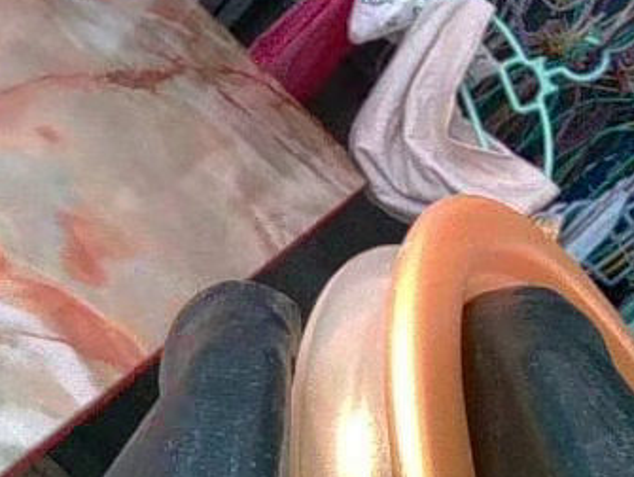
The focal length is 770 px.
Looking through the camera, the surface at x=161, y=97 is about 47.4 centimeters away.
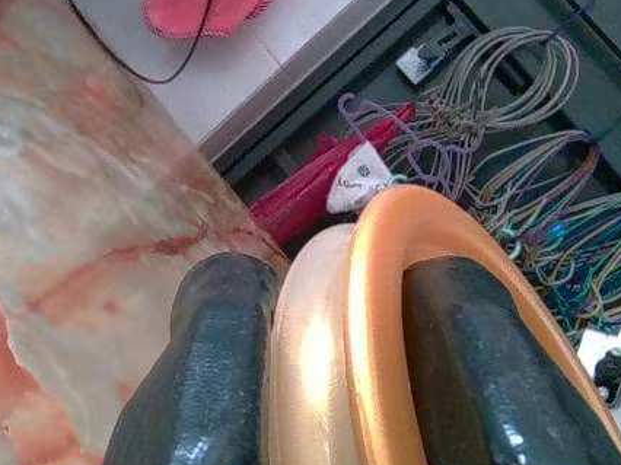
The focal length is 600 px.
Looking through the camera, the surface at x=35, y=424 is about 21.6 centimeters away.
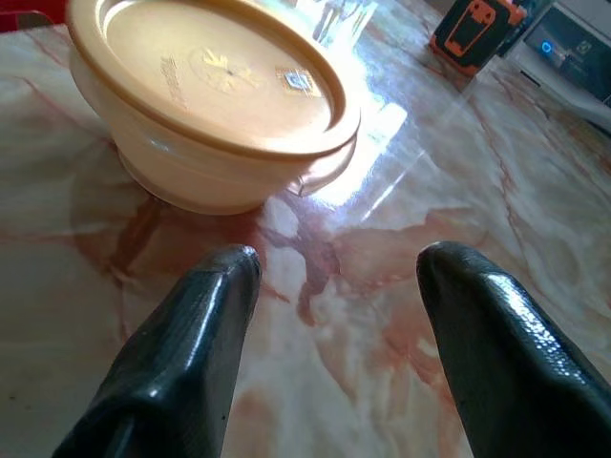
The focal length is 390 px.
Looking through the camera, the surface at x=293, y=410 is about 13.8 centimeters away.
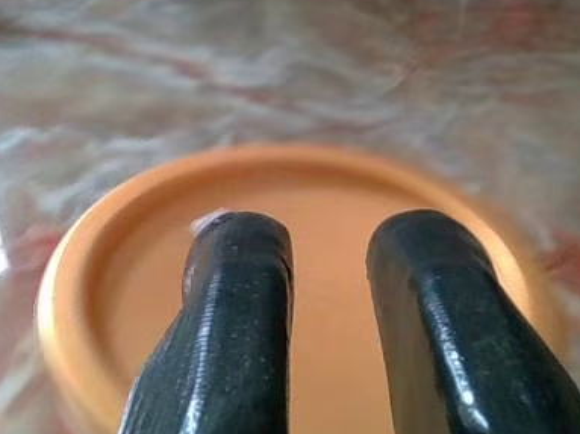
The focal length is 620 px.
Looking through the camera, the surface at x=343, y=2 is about 51.8 centimeters away.
